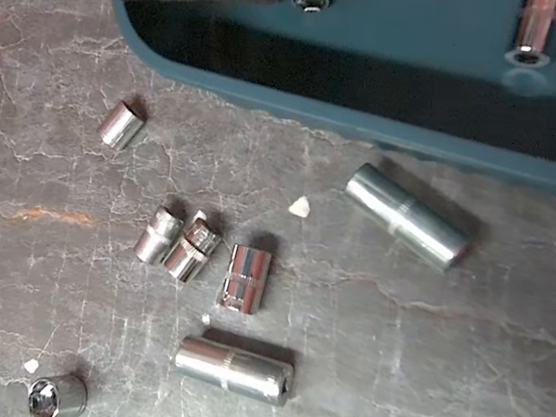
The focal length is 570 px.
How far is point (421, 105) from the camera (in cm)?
22.7
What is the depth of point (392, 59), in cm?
23.5
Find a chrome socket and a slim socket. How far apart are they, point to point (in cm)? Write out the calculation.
Chrome socket: at (250, 375), depth ≈ 22.7 cm
Slim socket: at (413, 222), depth ≈ 21.0 cm
Offset in the image plane ≈ 8.2 cm
Depth offset = 22.7 - 21.0 = 1.7 cm
Straight-line distance = sqrt(offset in the image plane^2 + depth offset^2) = sqrt(8.2^2 + 1.7^2) = 8.4 cm
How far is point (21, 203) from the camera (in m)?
0.31
